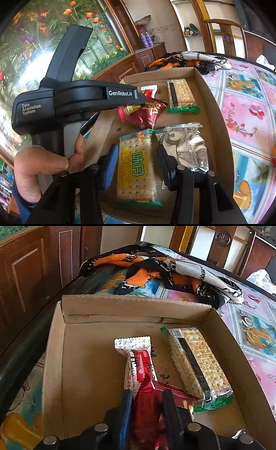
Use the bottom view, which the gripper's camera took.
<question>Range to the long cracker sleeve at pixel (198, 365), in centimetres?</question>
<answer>16.7 centimetres from the camera.</answer>
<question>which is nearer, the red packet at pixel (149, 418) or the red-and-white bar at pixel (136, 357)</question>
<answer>the red packet</answer>
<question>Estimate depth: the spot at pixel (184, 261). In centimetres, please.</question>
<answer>Close to 31.5 centimetres.</answer>
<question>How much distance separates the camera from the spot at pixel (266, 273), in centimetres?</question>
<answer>Depth: 115.1 centimetres.</answer>
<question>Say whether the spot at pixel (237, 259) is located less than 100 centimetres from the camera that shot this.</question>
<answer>no</answer>
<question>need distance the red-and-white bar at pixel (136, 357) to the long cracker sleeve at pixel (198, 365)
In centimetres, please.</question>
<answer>Best guess: 6.4 centimetres.</answer>
